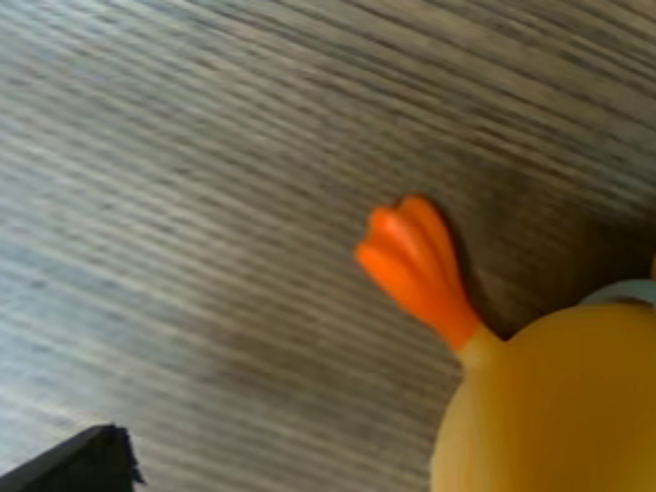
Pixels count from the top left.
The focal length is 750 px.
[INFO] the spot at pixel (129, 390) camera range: 131 millimeters.
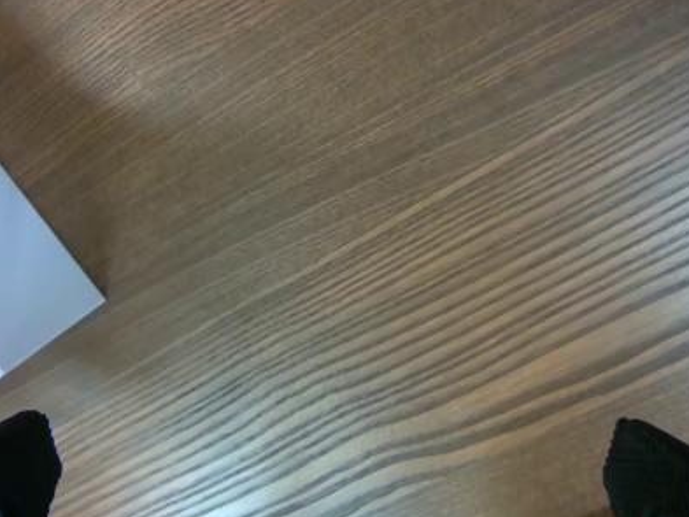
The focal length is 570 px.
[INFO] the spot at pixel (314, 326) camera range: 318 millimeters.
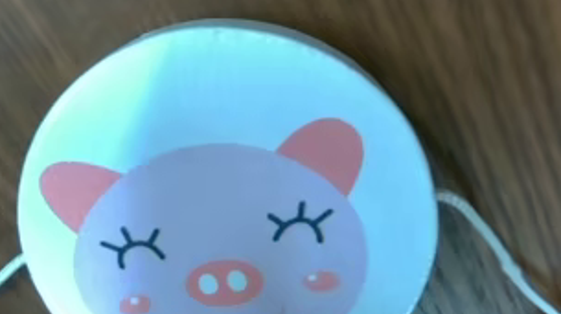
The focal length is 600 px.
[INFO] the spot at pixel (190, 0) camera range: 72 millimeters.
